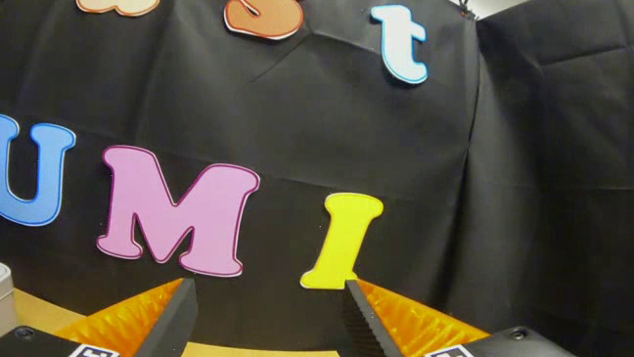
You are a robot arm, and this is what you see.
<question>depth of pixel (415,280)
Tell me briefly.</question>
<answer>The z-distance from the camera to pixel (415,280) is 84.6 cm.</answer>
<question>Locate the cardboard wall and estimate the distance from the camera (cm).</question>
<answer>I'd need a view that shows the cardboard wall, and this one doesn't.</answer>
